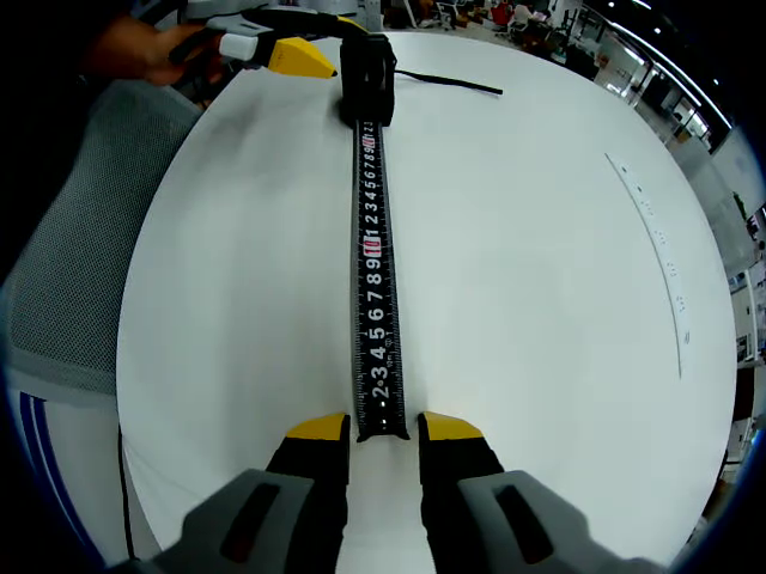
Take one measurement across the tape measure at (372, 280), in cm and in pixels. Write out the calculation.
Actual size ≈ 2.2 cm
Endpoints: (355, 282), (394, 278)
Size in the image = √((394 − 355)² + (282 − 278)²) = 39 px
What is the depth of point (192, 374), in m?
0.133
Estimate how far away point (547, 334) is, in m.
0.138
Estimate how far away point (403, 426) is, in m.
0.112
